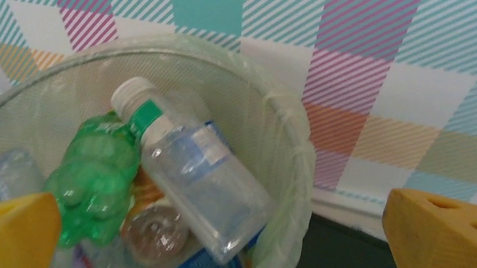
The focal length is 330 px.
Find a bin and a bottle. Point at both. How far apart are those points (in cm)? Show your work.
Bin: at (37, 117), depth: about 30.4 cm
Bottle: at (223, 205), depth: about 22.7 cm
Gap across the image: about 18.0 cm
Depth gap = 30.4 - 22.7 = 7.7 cm
Total distance = sqrt(gap across the image^2 + depth gap^2) = sqrt(18.0^2 + 7.7^2) = 19.6 cm
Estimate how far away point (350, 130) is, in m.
0.449
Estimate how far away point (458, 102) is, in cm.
37.6
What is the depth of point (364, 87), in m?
0.399
